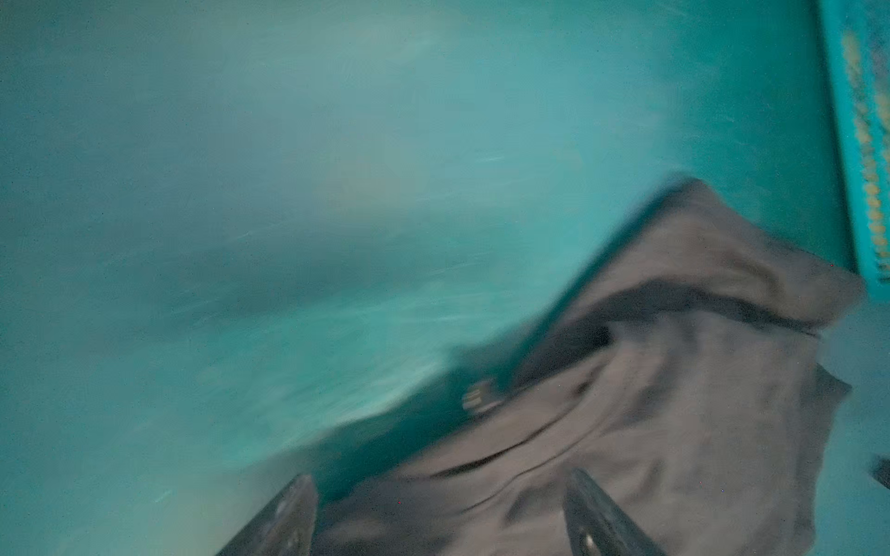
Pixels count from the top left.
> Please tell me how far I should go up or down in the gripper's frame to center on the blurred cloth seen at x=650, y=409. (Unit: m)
down 0.062 m
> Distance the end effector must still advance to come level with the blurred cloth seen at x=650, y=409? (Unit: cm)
7.9 cm
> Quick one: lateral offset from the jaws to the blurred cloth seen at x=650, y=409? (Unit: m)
right 0.133 m
